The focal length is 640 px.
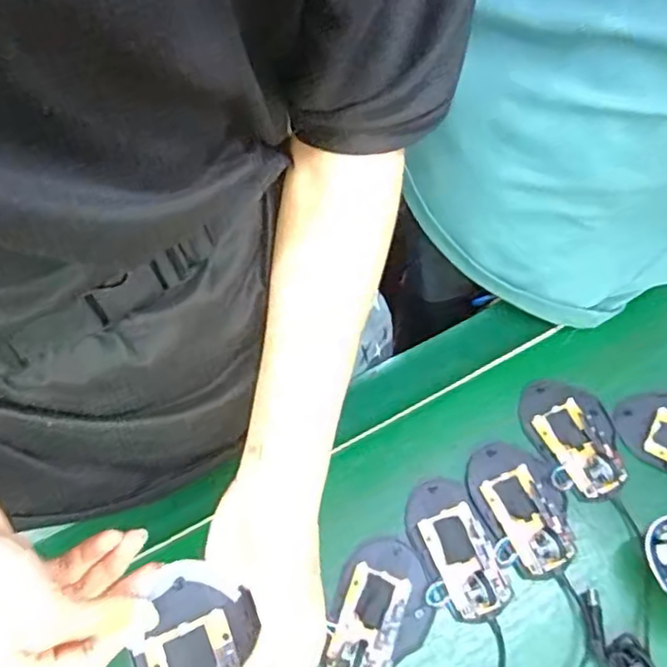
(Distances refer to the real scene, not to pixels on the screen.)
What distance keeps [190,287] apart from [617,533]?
1.293 feet

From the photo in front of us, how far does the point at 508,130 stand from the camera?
47.2cm

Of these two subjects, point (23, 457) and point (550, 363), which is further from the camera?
point (550, 363)

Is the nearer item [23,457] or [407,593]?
[23,457]

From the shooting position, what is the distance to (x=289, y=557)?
0.355 meters

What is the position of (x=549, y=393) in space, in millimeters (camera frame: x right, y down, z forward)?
(194, 54, 577)

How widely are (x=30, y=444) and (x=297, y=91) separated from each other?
244mm

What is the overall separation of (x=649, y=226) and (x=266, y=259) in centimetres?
30.4

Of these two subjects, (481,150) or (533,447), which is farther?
(533,447)

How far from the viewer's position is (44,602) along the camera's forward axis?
0.307 m

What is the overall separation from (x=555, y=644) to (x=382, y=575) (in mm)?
135

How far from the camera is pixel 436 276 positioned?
640 mm

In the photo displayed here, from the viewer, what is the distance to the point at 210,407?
403 millimetres

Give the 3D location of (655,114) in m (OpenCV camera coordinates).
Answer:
(0.200, -0.136, 0.397)

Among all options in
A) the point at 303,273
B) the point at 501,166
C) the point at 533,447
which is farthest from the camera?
the point at 533,447

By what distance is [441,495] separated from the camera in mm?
533

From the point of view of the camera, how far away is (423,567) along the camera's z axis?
0.502 meters

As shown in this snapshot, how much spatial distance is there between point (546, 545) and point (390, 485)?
5.16 inches

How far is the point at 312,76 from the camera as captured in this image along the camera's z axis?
1.026ft

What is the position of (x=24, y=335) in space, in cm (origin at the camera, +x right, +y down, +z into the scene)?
(-15.3, 0.1, 31.8)

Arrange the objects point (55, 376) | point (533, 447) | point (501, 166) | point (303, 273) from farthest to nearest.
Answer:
point (533, 447)
point (501, 166)
point (303, 273)
point (55, 376)

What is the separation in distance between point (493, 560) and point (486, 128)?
330 mm

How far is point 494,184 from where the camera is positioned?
50.0cm
